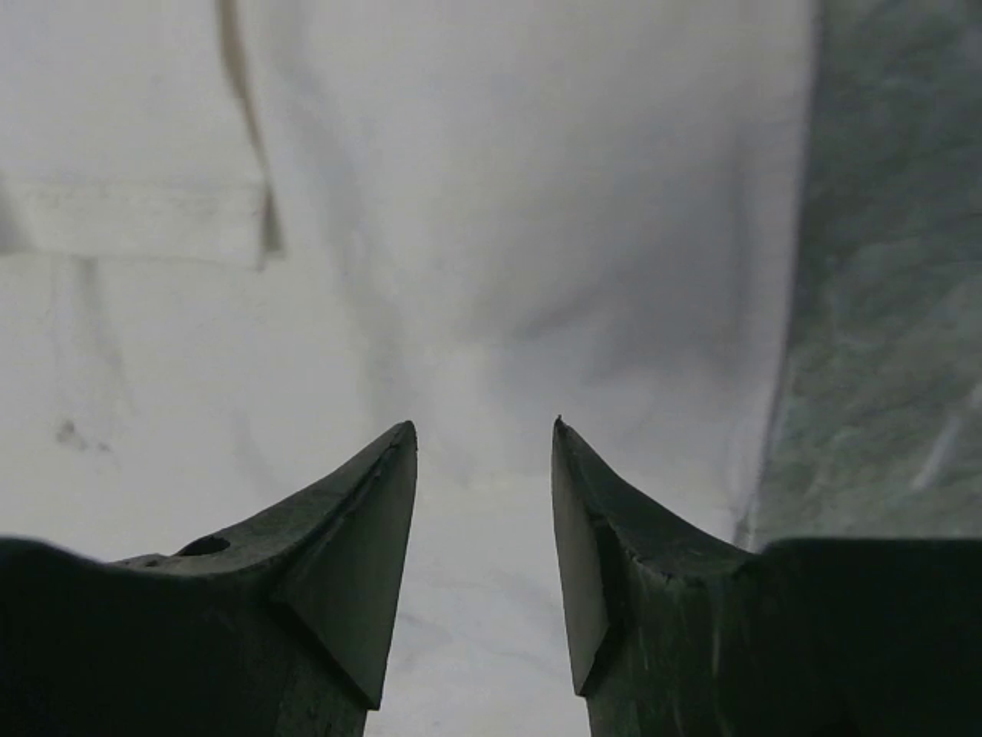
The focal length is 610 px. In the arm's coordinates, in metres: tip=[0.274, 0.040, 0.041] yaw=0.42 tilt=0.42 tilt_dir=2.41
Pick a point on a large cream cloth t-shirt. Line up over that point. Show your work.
Large cream cloth t-shirt: pixel (301, 226)
Going straight down, the gripper lands at: (506, 376)
Gap right in the picture ≈ -0.056 m
Gap up in the picture ≈ 0.043 m
Picture right, in the arm's axes = (cos(yaw), sin(yaw)) = (cos(0.42), sin(0.42)) = (0.913, 0.408)
Picture up, in the arm's axes = (-sin(yaw), cos(yaw)) = (-0.408, 0.913)
Move = gap right × picture right + gap up × picture up = -0.056 × (0.913, 0.408) + 0.043 × (-0.408, 0.913) = (-0.069, 0.016) m
New position = tip + move = (0.274, 0.040) + (-0.069, 0.016) = (0.205, 0.056) m
Distance to move = √((-0.069)² + 0.016²) = 0.071 m
Lined up already (within 0.02 m)? 0.071 ≥ 0.02, so no
